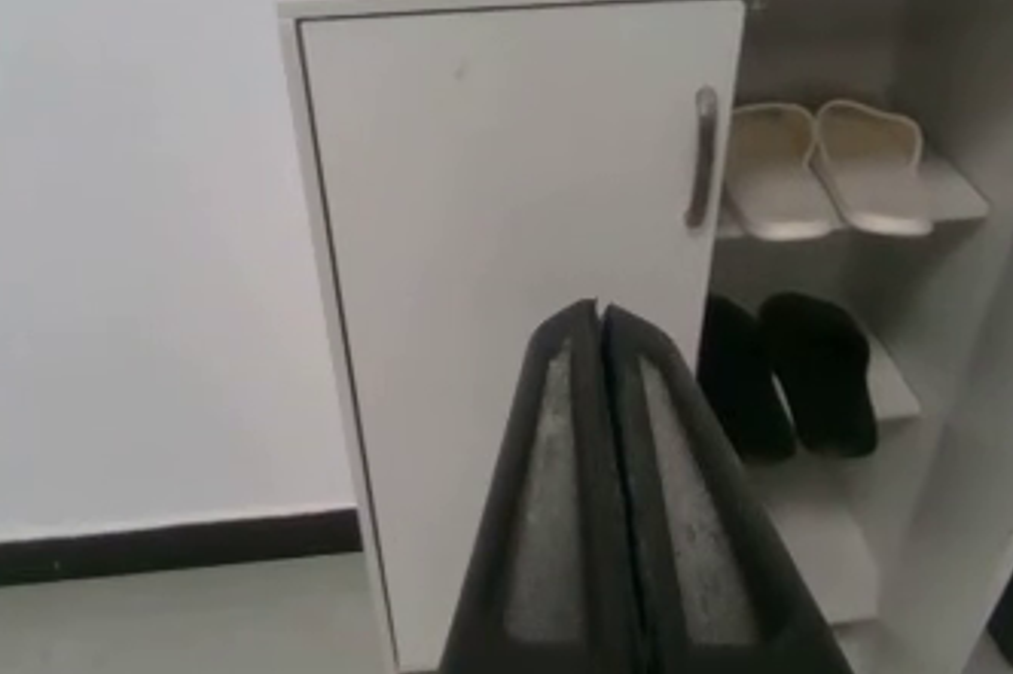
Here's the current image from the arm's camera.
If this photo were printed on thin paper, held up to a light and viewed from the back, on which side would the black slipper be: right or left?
Left
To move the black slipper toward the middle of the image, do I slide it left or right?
Left
